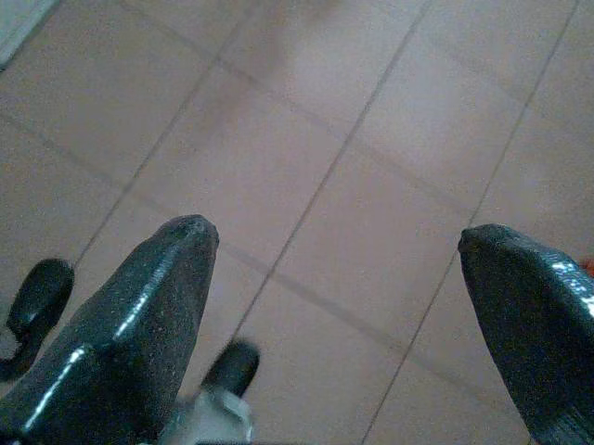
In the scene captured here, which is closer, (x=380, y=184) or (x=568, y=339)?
(x=568, y=339)

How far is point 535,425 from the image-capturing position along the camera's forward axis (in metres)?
0.07

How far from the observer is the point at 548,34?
2.777 feet

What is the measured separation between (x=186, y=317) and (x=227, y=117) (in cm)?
67.1

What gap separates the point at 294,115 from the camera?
0.73 meters

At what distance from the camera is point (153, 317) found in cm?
6.4

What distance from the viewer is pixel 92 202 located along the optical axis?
0.65m

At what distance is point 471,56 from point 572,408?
0.90 metres

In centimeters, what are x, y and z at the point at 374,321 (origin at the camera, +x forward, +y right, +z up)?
(69.4, 13.9, -19.0)

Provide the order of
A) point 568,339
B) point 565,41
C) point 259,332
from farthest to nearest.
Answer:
point 565,41 > point 259,332 > point 568,339

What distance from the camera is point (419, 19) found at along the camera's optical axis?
794 mm

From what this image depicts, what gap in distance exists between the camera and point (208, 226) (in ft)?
0.32

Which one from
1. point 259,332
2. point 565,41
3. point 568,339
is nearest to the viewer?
point 568,339

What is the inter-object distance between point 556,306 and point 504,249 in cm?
1.7

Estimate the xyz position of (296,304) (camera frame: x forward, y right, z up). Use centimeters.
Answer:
(67.7, -0.4, -15.5)

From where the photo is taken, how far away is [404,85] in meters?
0.77

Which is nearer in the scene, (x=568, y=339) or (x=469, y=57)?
(x=568, y=339)

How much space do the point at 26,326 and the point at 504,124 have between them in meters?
0.98

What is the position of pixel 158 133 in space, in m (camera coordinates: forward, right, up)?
(0.684, -0.256, 0.155)

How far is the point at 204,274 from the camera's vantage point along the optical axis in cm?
9.1

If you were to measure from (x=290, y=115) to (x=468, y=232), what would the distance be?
66.4cm

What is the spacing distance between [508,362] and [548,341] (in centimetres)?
1.8

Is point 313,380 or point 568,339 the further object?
point 313,380
